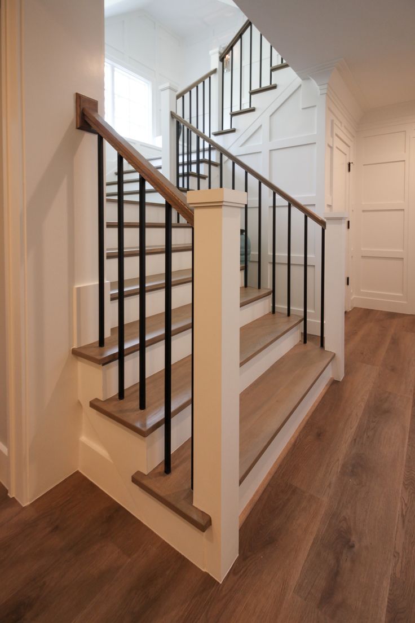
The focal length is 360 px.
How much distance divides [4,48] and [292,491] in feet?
6.20

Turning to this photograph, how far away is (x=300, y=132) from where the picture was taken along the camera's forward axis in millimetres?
3160

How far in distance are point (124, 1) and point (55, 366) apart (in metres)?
5.39

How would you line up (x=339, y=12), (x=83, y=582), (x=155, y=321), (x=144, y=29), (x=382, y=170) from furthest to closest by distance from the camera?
(x=144, y=29) → (x=382, y=170) → (x=339, y=12) → (x=155, y=321) → (x=83, y=582)

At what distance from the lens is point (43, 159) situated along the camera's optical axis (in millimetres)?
1246

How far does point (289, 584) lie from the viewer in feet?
3.43

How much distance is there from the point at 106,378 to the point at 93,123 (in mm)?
952

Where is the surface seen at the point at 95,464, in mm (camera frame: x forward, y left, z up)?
(1455, 457, -622)

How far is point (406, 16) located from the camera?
7.73 feet

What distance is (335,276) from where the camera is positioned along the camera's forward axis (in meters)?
2.35

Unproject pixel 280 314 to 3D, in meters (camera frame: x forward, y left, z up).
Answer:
(2.73, -0.56, -0.02)

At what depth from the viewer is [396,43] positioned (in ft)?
8.86

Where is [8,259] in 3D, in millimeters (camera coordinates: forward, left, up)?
(1258, 698, 181)

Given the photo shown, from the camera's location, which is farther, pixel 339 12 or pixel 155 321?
pixel 339 12

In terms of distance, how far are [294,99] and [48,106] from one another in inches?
103

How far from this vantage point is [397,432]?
1.83 m

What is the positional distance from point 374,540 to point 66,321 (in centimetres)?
134

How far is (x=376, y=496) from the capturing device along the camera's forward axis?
4.59ft

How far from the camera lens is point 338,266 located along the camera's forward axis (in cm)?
232

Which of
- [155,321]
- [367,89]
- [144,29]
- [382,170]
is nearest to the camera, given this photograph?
[155,321]

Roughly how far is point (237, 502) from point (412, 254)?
4013 millimetres

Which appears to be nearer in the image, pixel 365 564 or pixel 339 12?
pixel 365 564

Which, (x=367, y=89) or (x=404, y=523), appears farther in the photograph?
(x=367, y=89)
